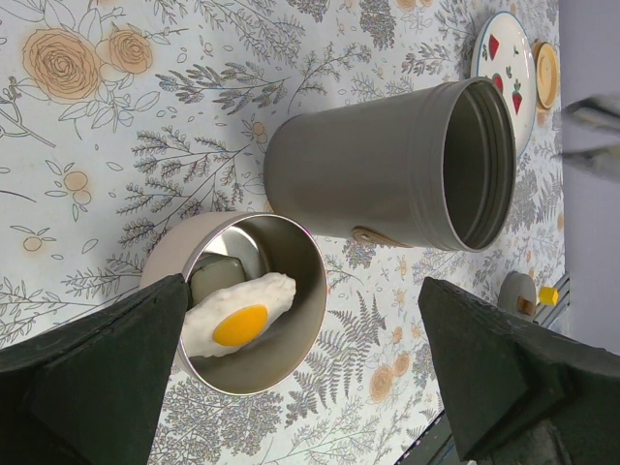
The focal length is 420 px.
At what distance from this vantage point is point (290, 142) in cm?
32.1

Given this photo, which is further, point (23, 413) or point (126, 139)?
point (126, 139)

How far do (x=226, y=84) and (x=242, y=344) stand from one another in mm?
187

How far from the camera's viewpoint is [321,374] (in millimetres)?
395

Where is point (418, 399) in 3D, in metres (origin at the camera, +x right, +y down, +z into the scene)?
(0.136, 0.210, 0.518)

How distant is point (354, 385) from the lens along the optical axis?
429 mm

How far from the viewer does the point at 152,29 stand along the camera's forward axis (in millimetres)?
268

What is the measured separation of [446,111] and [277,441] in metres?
0.303

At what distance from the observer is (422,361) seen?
52.0 cm

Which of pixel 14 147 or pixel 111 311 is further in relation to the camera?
pixel 14 147

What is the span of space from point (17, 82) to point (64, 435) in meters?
0.217

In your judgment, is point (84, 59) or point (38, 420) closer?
point (38, 420)

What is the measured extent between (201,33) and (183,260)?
165 mm

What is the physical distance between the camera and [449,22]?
509 mm

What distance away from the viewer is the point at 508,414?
8.5cm

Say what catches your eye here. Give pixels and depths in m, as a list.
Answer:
- egg (238,315): 0.266 m

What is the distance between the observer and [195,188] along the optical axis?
0.969ft

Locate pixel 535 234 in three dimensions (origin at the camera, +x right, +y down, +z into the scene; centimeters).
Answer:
(41.2, 0.5, 75.6)
